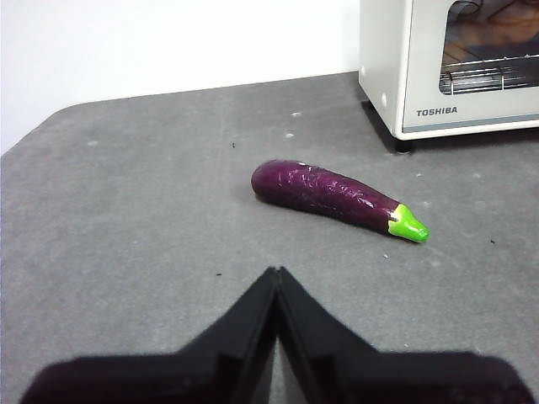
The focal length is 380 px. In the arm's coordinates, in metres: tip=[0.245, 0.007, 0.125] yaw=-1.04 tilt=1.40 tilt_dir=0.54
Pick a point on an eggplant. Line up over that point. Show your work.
Eggplant: at (298, 185)
Spot straight below the gripper: below the picture
Error right in the picture ≈ 0.013 m
Error up in the picture ≈ 0.216 m
Picture right, in the arm's axes = (cos(yaw), sin(yaw)) = (cos(-1.04), sin(-1.04)) = (0.506, -0.862)
Picture up, in the arm's axes = (-sin(yaw), cos(yaw)) = (0.862, 0.506)
Move = error right × picture right + error up × picture up = 0.013 × (0.506, -0.862) + 0.216 × (0.862, 0.506) = (0.193, 0.098) m
Target = tip + move = (0.245, 0.007) + (0.193, 0.098) = (0.438, 0.105) m
Length of the move = √(0.193² + 0.098²) = 0.216 m
Already lined up (within 0.02 m)? 0.216 ≥ 0.02, so no
